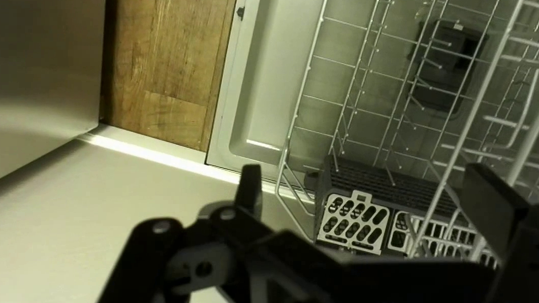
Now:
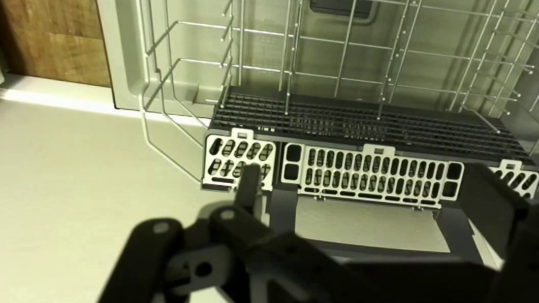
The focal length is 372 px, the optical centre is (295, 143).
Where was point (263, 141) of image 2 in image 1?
[379, 206]
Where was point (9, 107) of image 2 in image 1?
[94, 152]
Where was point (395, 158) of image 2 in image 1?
hidden
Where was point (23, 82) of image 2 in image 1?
[107, 131]
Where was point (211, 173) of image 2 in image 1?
[325, 230]
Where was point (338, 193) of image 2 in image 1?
hidden
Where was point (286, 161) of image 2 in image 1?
[394, 228]
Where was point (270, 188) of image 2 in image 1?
[378, 252]
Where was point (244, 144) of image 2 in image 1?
[361, 206]
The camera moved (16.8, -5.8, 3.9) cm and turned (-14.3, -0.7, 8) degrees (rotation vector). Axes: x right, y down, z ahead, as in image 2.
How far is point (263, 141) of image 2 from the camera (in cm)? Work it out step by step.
Same point in image 1: (379, 206)
Lens distortion: small
Without the rotation = (379, 206) rotated by (14.3, 0.7, -8) degrees = (385, 100)
Parallax in x = 385 - 263 = 122 px
Pixels from centre = 385 - 295 = 90 px
Depth = (focal length · move right - pixels from centre · move ahead) / parallax = (372 · 16.8 - 90 · 3.9) / 122 = (6249.6 - 351) / 122 = 5898.6 / 122 = 48.3 cm
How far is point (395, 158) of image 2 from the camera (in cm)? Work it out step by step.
Same point in image 1: hidden, so can't triangulate
Estimated depth ≈ 48.7 cm
